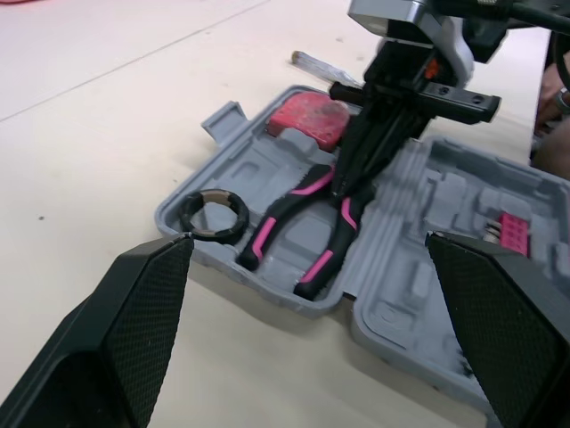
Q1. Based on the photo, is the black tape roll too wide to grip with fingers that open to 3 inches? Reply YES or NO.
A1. NO

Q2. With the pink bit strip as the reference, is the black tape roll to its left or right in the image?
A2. left

